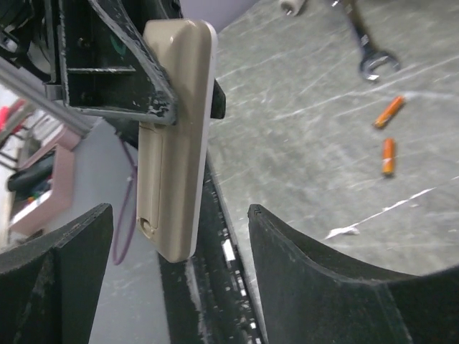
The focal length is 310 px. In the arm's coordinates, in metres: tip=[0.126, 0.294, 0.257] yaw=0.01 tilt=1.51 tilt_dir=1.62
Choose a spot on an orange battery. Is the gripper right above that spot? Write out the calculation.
Orange battery: pixel (389, 112)
Spot straight below the gripper: (322, 306)
Offset right in the picture ≈ 0.127 m
Offset up in the picture ≈ 0.194 m
Picture right, in the arm's axes = (cos(yaw), sin(yaw)) = (cos(0.01), sin(0.01)) = (1.000, 0.010)
Picture up, in the arm's axes = (-sin(yaw), cos(yaw)) = (-0.010, 1.000)
Move = offset right × picture right + offset up × picture up = 0.127 × (1.000, 0.010) + 0.194 × (-0.010, 1.000) = (0.125, 0.195) m
New position = tip + move = (0.126, 0.294) + (0.125, 0.195) = (0.251, 0.489) m
Distance to move = √(0.125² + 0.195²) = 0.232 m
Lined up (within 0.02 m)? 0.232 ≥ 0.02, so no
